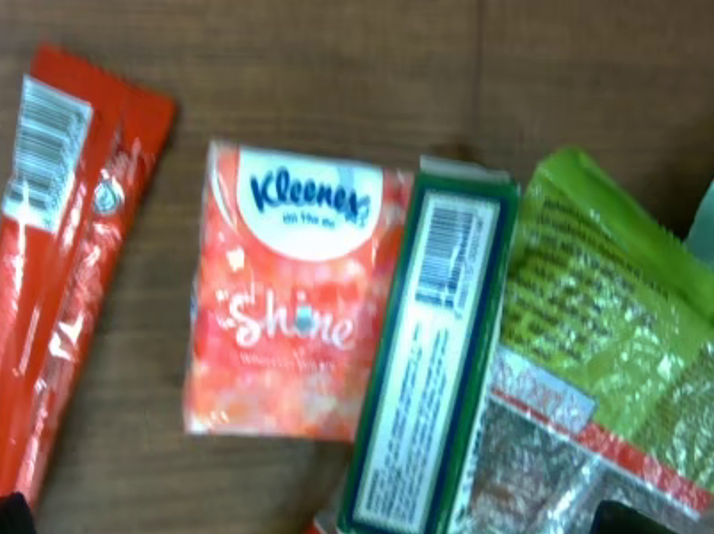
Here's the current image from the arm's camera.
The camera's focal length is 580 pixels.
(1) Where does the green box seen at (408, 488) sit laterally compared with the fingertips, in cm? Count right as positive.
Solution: 2.4
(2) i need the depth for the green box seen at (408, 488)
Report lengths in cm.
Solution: 14.2
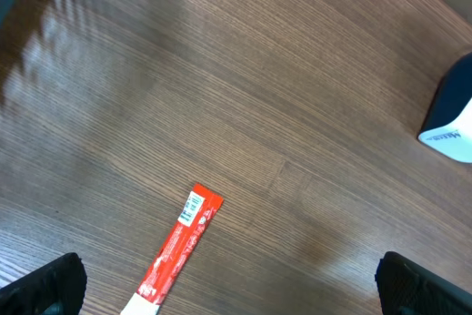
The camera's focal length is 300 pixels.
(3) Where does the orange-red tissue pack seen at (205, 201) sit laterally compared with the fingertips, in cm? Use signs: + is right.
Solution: -2.9
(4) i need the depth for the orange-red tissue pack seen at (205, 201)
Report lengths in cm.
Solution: 31.4
